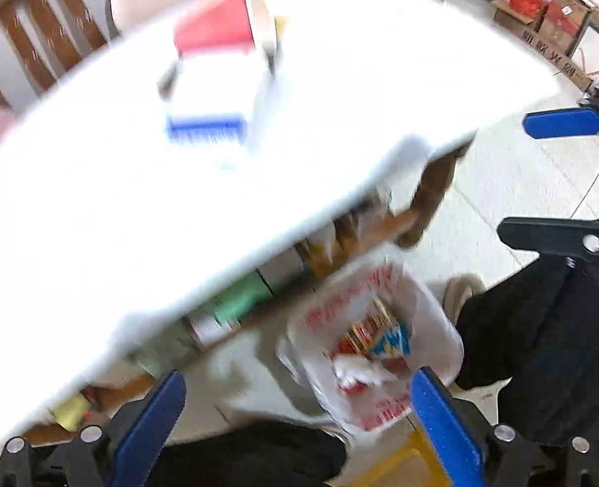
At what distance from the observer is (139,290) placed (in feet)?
0.54

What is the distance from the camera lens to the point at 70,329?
0.16 meters

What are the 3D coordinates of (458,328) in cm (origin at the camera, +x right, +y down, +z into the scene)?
(30.6, 15.4, 51.1)

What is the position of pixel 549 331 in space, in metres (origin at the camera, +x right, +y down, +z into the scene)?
(0.322, 0.098, 0.281)

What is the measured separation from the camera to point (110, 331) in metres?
0.16

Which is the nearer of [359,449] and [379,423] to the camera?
[379,423]

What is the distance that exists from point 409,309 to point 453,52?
0.40m

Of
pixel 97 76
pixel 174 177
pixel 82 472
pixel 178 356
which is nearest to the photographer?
pixel 82 472

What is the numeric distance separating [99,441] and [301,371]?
0.40m

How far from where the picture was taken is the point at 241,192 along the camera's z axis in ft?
0.60

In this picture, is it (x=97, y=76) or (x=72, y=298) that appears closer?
(x=72, y=298)

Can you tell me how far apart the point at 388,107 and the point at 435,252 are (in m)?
0.58

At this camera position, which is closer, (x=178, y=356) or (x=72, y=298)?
(x=72, y=298)

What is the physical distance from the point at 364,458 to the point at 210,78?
0.68 metres

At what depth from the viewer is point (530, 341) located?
30.9cm

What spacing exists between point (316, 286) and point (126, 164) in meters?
0.40

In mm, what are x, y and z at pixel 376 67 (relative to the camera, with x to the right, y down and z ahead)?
(65, -153, 225)

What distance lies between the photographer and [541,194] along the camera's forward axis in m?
0.74

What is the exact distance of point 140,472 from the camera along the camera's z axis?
0.06 m

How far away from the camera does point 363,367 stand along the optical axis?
52.8 centimetres

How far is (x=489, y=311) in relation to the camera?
42.5cm

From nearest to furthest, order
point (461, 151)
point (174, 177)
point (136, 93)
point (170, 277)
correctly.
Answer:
point (170, 277) < point (174, 177) < point (136, 93) < point (461, 151)
